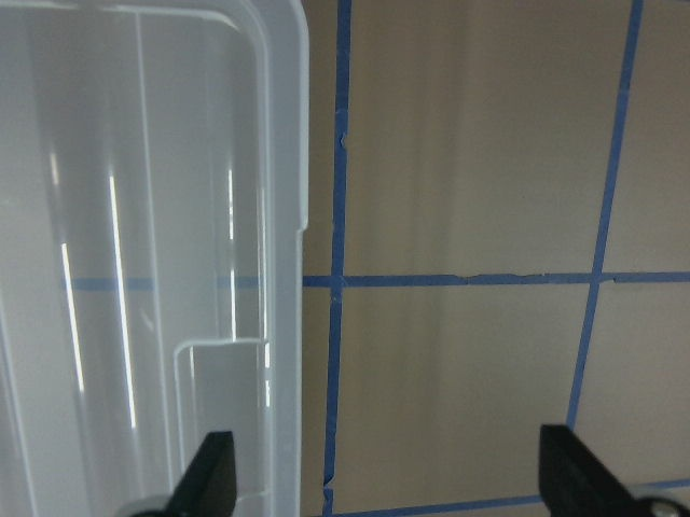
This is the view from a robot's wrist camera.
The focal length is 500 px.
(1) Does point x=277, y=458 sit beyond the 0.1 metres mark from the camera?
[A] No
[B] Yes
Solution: B
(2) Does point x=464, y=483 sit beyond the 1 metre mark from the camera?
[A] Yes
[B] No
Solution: B
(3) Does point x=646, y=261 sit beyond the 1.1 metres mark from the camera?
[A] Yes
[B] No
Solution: B
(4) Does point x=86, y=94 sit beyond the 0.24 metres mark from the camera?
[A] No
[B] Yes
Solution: B
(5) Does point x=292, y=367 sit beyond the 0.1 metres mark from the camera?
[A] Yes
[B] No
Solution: A
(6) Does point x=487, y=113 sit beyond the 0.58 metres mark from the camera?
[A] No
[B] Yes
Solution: A
